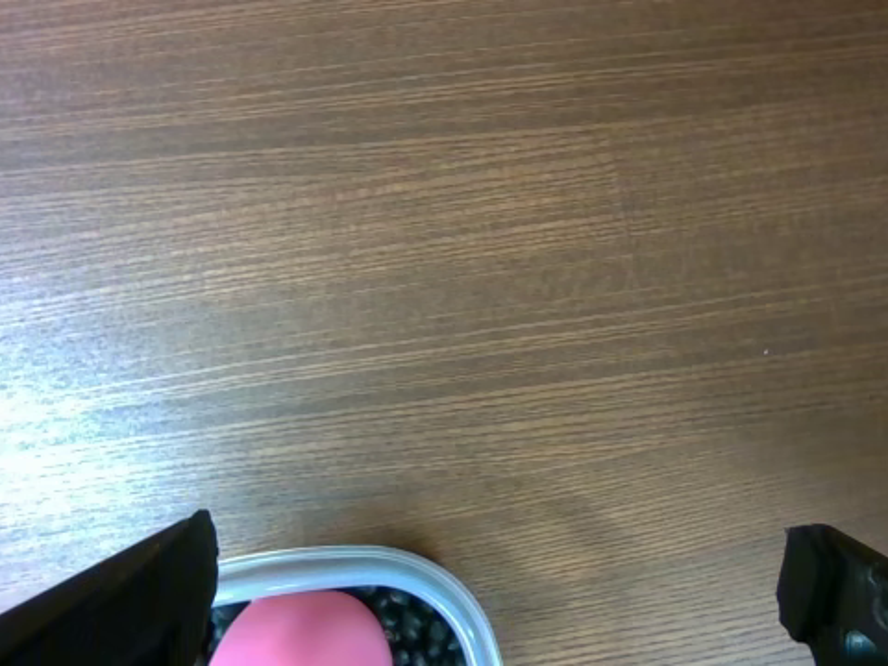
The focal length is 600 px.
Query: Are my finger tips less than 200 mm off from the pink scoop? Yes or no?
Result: Yes
